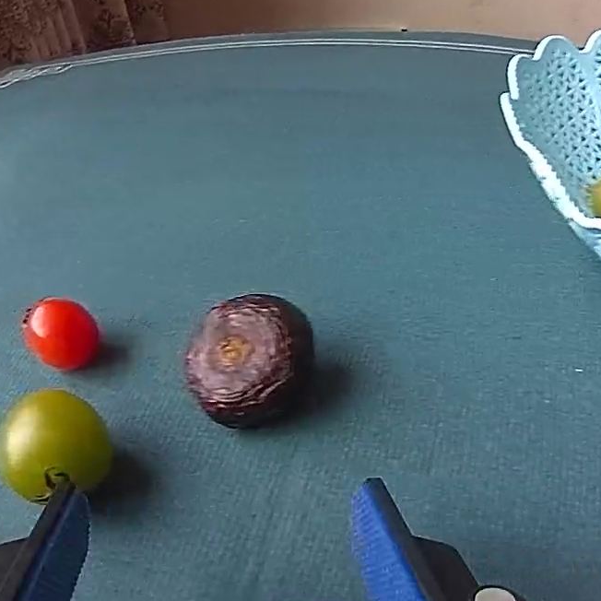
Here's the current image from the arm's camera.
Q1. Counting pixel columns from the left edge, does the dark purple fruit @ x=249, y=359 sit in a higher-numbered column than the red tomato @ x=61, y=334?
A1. yes

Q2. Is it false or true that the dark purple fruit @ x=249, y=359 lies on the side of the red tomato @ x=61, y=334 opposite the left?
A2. true

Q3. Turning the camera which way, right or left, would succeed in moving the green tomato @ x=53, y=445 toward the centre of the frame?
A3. left

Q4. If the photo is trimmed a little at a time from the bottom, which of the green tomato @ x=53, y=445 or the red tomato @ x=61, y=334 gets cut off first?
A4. the green tomato

